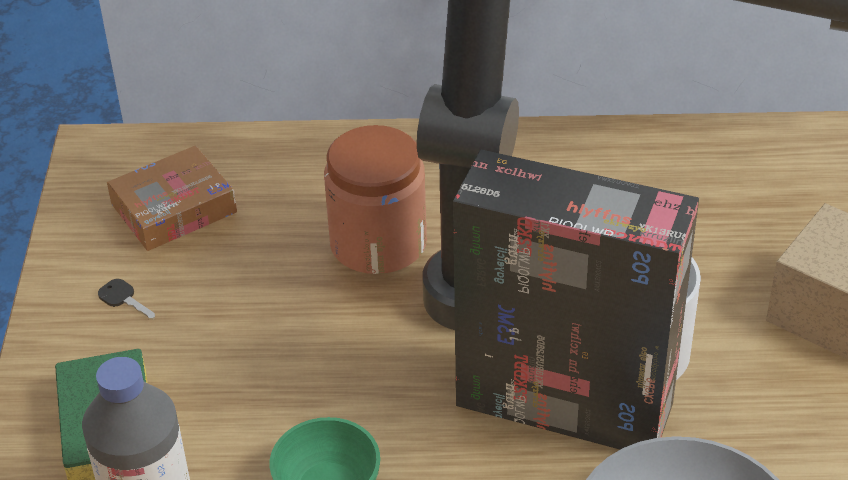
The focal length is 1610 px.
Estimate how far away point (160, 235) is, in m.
1.392
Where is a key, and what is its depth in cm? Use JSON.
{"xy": [122, 296], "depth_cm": 135.2}
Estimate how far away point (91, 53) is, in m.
2.598
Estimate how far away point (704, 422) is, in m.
1.243
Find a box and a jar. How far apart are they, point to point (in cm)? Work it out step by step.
Box: at (172, 197), depth ≈ 140.3 cm
Jar: at (375, 199), depth ≈ 130.7 cm
Difference in the image plane ≈ 17.9 cm
Depth difference = 140.3 - 130.7 = 9.6 cm
Distance = √(difference in the image plane² + depth difference²) = √(17.9² + 9.6²) = 20.3 cm
